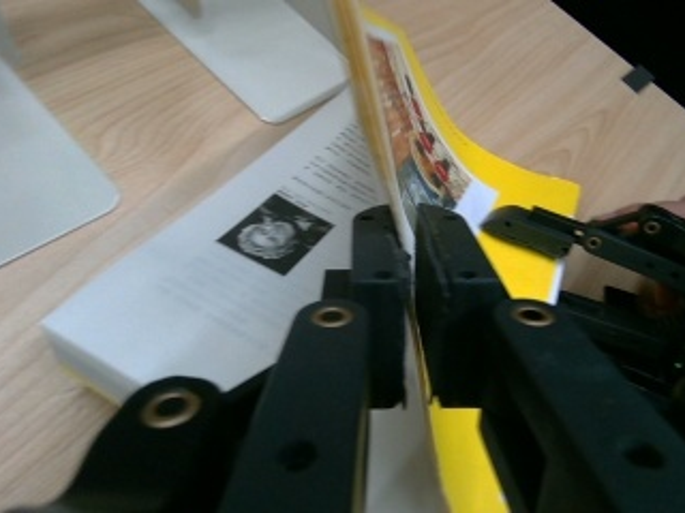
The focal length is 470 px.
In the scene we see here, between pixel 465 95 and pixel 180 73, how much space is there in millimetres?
188

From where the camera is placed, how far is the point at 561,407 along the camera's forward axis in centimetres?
5.5

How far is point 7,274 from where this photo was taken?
186 mm

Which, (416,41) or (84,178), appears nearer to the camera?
(84,178)

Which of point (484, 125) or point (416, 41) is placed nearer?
point (484, 125)

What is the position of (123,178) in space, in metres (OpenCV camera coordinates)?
(-0.100, -0.036, 0.219)

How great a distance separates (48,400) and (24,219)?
3.02 inches

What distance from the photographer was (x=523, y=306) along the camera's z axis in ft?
0.254

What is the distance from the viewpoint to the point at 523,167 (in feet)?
0.993

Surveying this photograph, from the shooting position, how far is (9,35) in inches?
9.49

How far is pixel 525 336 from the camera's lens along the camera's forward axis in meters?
0.069

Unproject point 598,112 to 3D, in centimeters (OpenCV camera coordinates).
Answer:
(20.9, -11.8, 36.5)

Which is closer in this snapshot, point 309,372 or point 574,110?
point 309,372

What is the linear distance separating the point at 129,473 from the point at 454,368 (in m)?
0.056

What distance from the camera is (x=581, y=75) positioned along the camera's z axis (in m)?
0.385

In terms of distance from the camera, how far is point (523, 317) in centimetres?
7.5

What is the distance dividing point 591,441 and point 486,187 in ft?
0.693

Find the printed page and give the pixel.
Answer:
(240,251)
